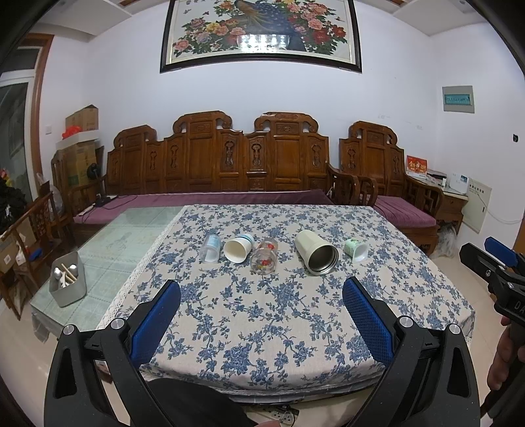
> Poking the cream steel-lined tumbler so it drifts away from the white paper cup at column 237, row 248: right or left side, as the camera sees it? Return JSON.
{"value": "left"}
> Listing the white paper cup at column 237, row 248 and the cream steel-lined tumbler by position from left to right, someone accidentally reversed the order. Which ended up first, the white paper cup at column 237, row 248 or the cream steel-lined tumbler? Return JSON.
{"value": "the cream steel-lined tumbler"}
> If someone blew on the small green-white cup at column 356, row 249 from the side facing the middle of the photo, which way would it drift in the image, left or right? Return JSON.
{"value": "right"}
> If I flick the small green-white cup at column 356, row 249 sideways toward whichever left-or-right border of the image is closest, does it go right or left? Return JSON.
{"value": "right"}
